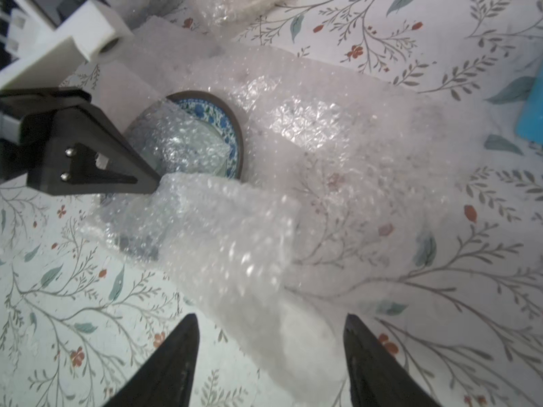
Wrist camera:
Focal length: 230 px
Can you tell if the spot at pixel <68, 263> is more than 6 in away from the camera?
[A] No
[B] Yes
[B]
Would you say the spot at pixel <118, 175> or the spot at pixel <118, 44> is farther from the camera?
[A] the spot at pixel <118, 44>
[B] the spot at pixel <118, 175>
[B]
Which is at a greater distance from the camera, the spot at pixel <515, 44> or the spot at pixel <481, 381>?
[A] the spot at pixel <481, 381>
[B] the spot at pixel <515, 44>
[B]
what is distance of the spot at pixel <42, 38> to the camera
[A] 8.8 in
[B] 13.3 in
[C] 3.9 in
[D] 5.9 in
[D]
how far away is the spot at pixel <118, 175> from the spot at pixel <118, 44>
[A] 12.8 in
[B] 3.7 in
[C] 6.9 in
[B]
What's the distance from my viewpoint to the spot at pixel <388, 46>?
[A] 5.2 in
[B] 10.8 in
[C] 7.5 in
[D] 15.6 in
[C]
